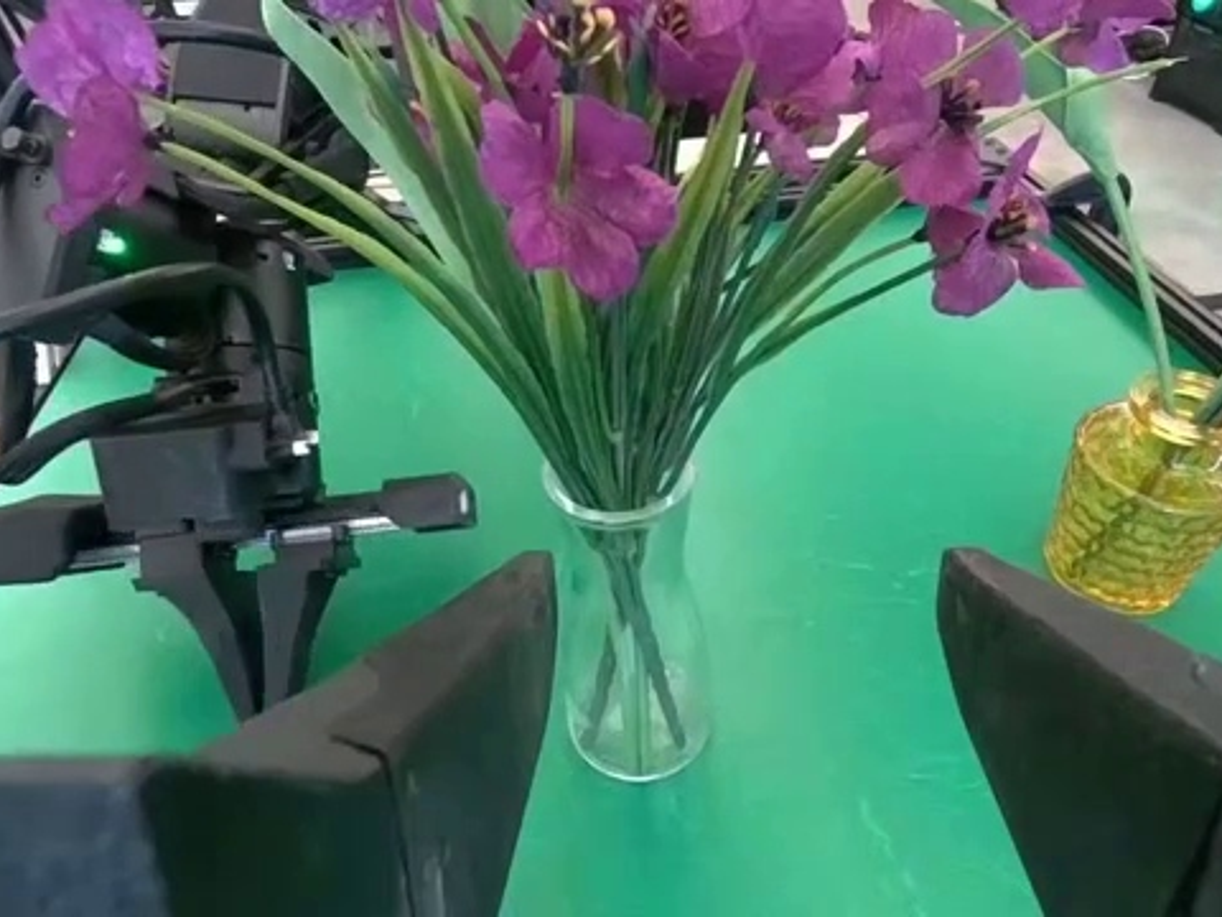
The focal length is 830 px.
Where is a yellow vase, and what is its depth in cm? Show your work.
Location: (1164, 475)
Edge pixels: (1077, 430), (1218, 546)
Size in the image = √((1218 − 1077)² + (546 − 430)²) = 183 px
Real size ≈ 7.1 cm
Depth = focal length × real size / size in the image = 830 × 7.1 / 183 = 32.2 cm
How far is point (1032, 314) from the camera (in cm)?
55.9
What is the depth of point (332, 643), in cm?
37.4
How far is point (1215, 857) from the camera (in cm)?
6.0
